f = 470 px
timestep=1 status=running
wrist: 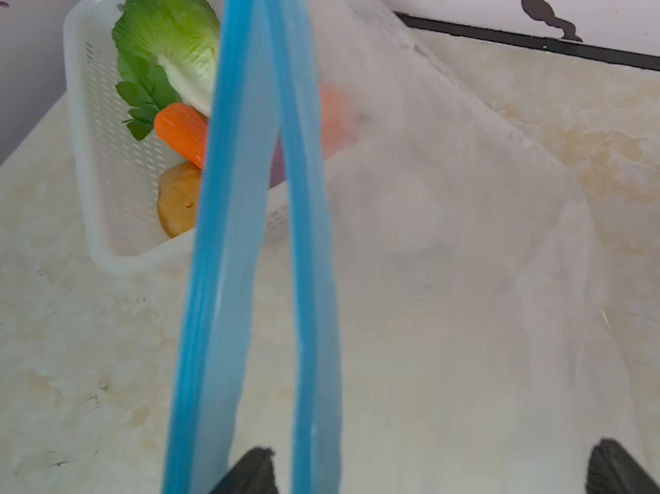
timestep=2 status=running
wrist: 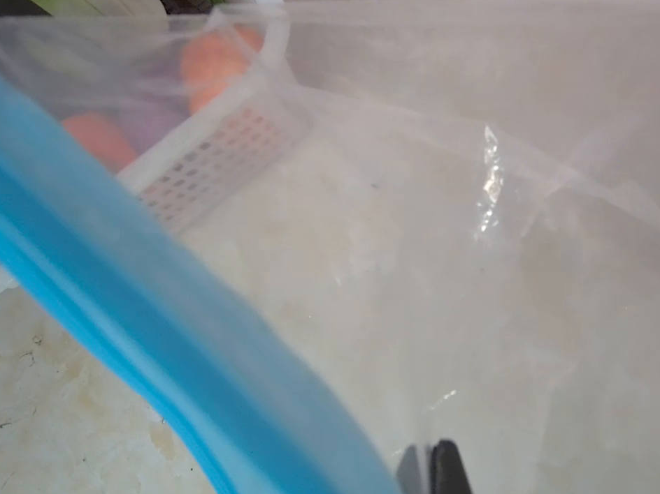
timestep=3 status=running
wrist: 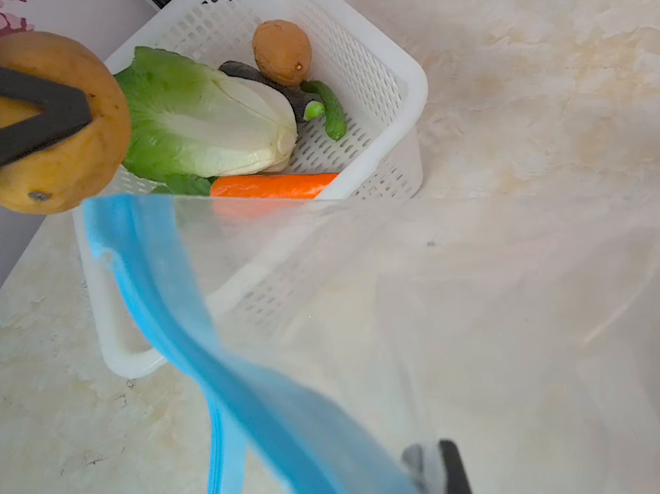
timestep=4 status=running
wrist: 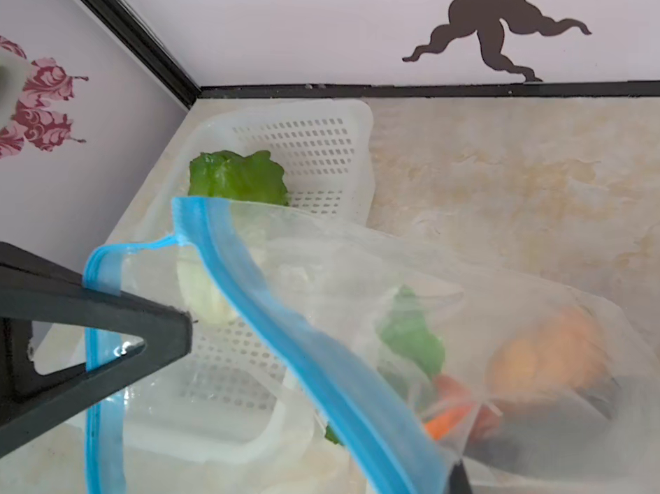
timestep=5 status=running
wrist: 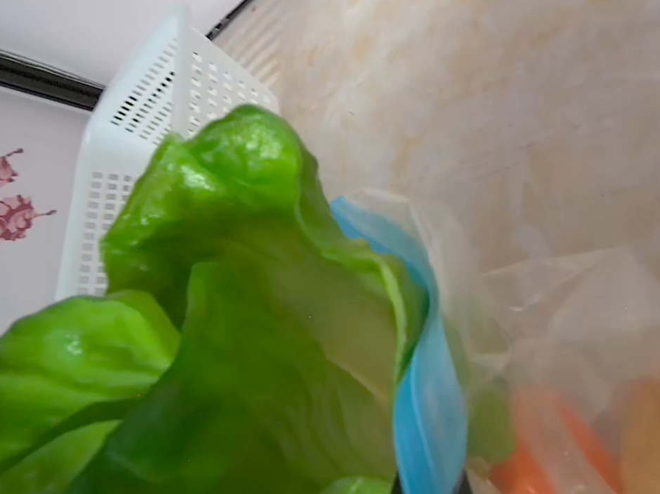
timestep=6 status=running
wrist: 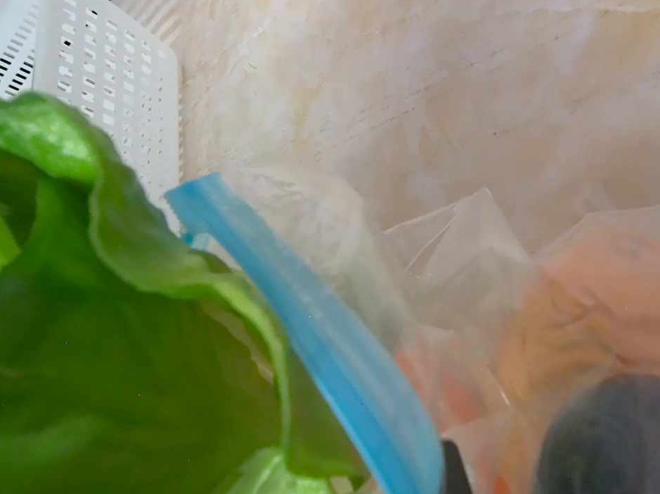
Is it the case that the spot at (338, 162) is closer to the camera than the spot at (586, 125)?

No

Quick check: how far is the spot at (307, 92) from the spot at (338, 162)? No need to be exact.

2 in

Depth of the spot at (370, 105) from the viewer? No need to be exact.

10 in

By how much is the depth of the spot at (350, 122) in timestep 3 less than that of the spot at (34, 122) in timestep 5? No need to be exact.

13 in

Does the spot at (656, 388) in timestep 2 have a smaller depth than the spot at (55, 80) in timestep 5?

Yes

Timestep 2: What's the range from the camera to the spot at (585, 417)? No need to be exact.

9 in

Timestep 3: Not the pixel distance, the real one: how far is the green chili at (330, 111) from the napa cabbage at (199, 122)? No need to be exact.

4 in

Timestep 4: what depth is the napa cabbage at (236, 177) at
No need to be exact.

22 in

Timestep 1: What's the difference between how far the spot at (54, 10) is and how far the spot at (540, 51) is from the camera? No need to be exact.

8 in

